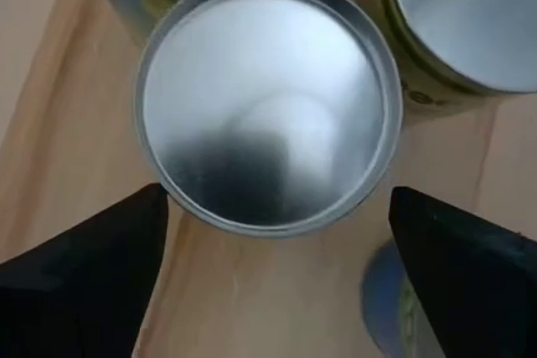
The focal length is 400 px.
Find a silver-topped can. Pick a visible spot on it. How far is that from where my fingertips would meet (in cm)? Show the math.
Where the fingertips would meet: at (288, 209), depth ≈ 11.0 cm
Silver-topped can: at (269, 99), depth ≈ 10.2 cm
Forward = object depth - fingertip depth = 10.2 - 11.0 = -0.8 cm
Right of the fingertips ≈ -0.6 cm
Down from the fingertips ≈ -2.9 cm
Total distance = √(forward² + right² + down²) = √((-0.8)² + (-0.6)² + (-2.9)²) = 3.1 cm
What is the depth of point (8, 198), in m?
0.188
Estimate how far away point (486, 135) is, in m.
0.206
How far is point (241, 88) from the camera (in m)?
0.103
